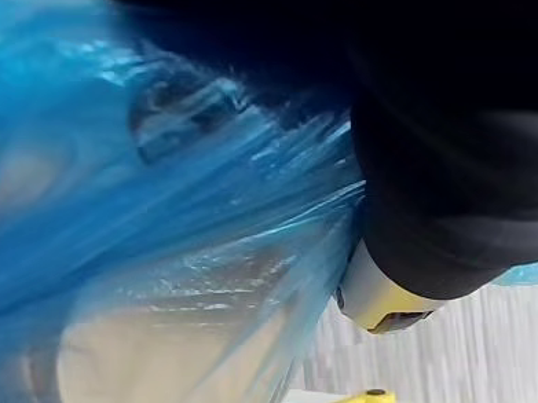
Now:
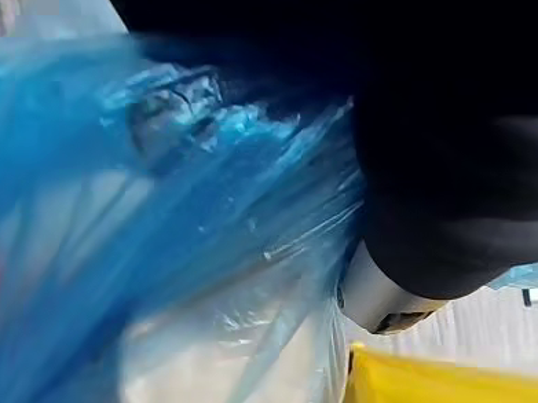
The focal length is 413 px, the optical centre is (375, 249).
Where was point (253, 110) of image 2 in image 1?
[318, 254]
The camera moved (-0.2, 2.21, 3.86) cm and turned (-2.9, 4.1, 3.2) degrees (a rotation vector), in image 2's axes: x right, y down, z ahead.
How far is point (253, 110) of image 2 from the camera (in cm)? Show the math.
In image 1: (318, 254)
Lens distortion: small
Without the rotation = (318, 254) rotated by (2.9, -4.1, -3.2) degrees = (287, 237)
Disparity in y = 237 − 110 = 127 px
Pixels from centre = 237 − 249 = -12 px
Depth = (focal length × move down − pixels from centre × move ahead) / disparity = (413 × 2.21 − (-12) × 3.86) / 127 = (912.73 − (-46.32)) / 127 = 959.05 / 127 = 7.6 cm
